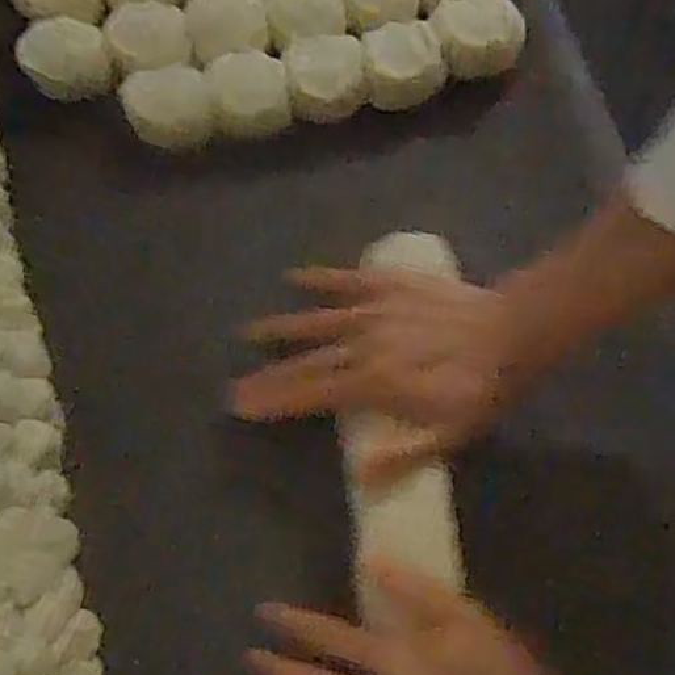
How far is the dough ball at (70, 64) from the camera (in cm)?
59.5
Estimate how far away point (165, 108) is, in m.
0.556
